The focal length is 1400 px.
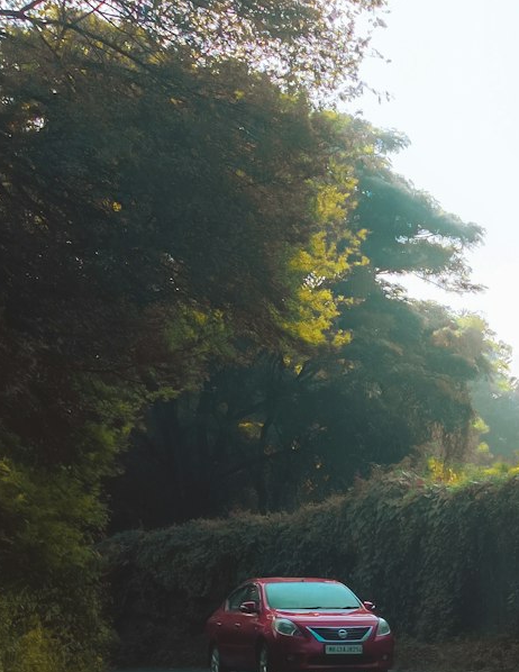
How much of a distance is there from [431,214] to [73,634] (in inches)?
1167

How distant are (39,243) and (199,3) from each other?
299 centimetres

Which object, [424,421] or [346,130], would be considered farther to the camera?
[424,421]

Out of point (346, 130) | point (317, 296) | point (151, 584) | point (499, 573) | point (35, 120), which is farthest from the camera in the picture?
point (151, 584)

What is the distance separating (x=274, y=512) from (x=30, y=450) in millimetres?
29220

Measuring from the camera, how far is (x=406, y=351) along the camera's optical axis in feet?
151

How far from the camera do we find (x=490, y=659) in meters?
26.9

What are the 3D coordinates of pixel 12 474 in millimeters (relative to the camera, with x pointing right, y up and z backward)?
(-3364, -1897, -19208)

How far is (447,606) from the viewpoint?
1195 inches

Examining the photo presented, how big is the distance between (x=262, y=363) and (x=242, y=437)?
4.00 m

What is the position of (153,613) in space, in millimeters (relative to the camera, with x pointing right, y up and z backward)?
(-3178, -8298, -41879)

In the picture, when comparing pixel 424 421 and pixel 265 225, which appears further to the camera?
pixel 424 421

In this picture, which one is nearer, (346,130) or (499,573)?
(346,130)

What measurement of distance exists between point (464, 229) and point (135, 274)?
3832cm

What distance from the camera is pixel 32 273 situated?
11.4m

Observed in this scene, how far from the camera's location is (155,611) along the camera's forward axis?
4185cm

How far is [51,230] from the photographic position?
38.6ft

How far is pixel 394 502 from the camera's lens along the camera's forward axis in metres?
33.4

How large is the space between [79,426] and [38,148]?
2.52 m

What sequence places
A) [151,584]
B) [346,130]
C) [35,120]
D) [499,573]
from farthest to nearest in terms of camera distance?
[151,584] > [499,573] > [346,130] > [35,120]

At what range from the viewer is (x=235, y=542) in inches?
1536

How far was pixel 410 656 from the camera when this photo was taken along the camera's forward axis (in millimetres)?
30186

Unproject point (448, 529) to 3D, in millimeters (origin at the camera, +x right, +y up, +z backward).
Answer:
(4186, -4287, -30775)
